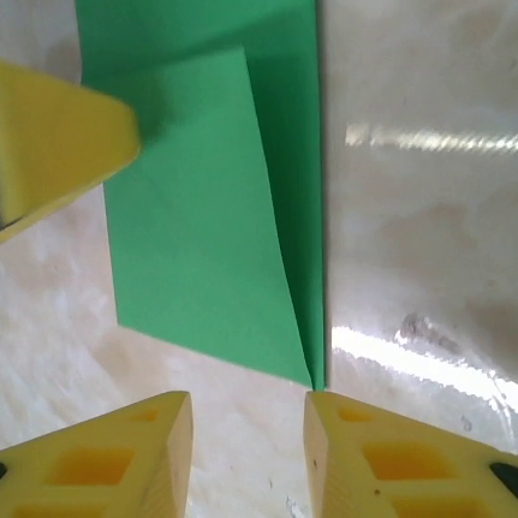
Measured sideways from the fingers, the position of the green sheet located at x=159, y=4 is 27 millimeters left.
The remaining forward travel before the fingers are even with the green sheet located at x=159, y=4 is 93 millimeters.
